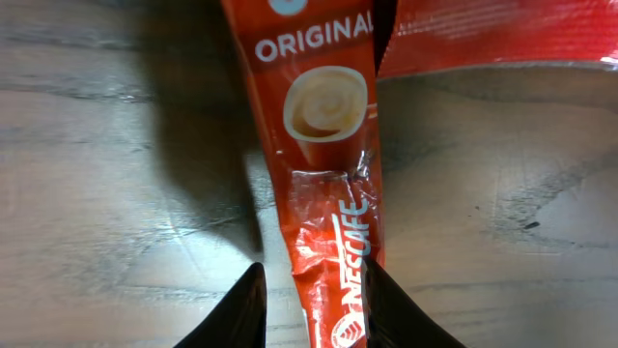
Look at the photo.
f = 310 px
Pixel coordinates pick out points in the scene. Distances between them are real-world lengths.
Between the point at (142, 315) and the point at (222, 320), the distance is 5.9cm.
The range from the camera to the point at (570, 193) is 11.3cm.
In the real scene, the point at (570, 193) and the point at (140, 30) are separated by 14.4cm, point to point.
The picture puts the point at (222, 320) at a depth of 6.2cm.
